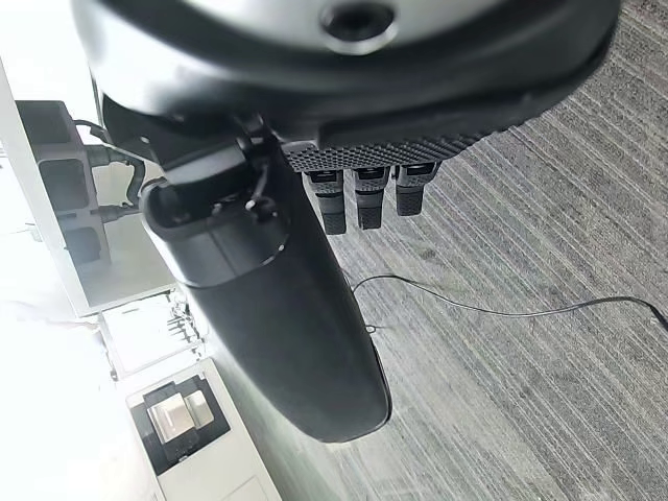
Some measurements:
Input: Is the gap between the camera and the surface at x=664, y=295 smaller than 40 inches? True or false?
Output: true
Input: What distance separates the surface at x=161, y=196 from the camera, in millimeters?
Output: The depth is 60 millimeters.
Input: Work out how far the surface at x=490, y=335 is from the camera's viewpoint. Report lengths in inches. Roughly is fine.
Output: Roughly 28 inches from the viewpoint.
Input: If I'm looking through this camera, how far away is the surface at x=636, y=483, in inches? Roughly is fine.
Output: Close to 22 inches.
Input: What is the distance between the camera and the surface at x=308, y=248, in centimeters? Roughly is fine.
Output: 6 centimeters or so.
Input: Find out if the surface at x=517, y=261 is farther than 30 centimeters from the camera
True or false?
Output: true
